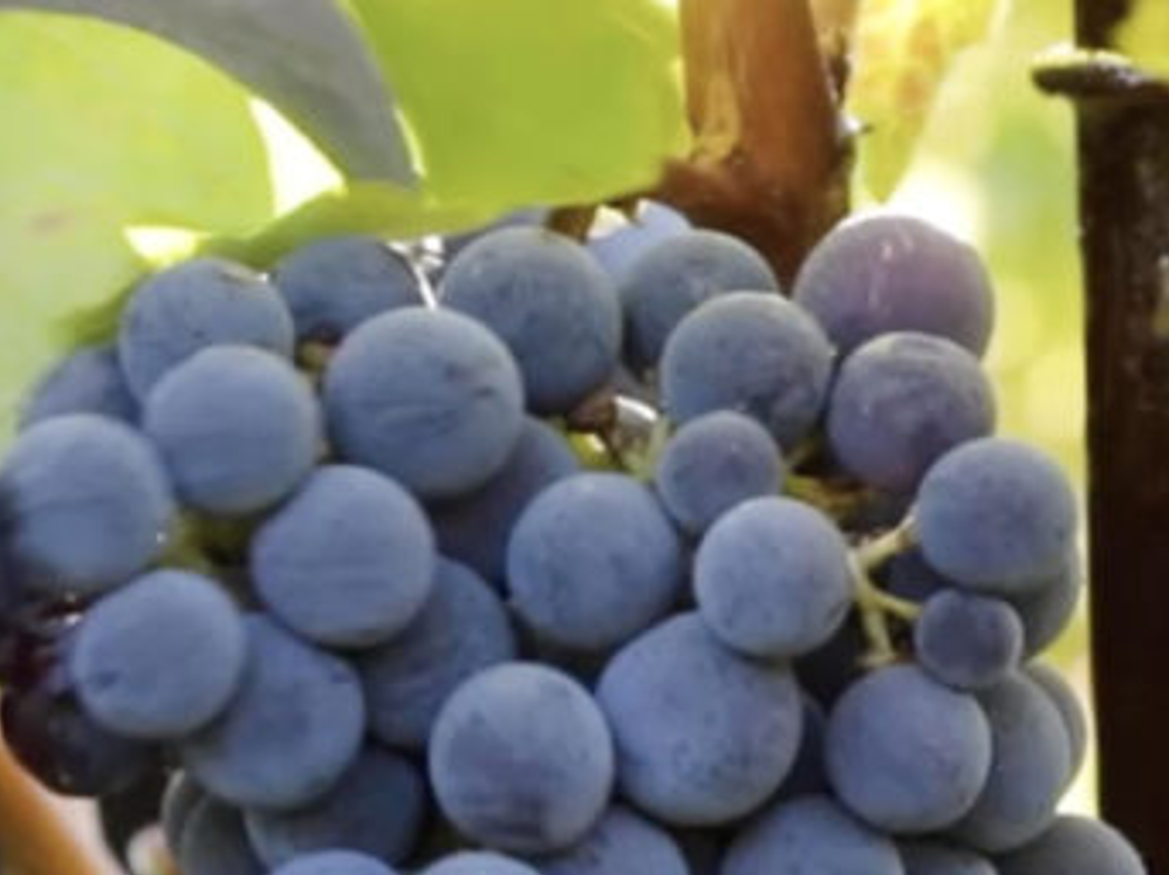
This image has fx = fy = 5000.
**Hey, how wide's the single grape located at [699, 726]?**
The physical width of the single grape located at [699, 726] comes out to 13 millimeters.

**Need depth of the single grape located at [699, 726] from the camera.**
The depth of the single grape located at [699, 726] is 327 millimeters.

